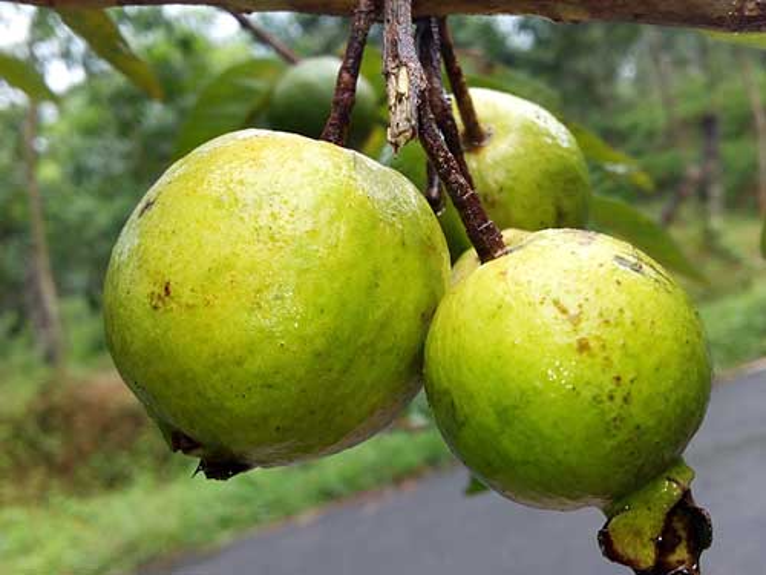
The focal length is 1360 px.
| the guava cluster located at (385, 312) to the fruit stem located at (449, 147) dist (millimetres) | 48 |
| est. length of the fruit stem located at (449, 147) (millimetres) | 51 |
| true width of the green guava fruit located at (273, 299) (millimetres) | 68 |
| real length of the guava cluster located at (385, 312) (millimetres) | 118 |
| breadth of the fruit stem located at (449, 147) (millimetres) | 7 |
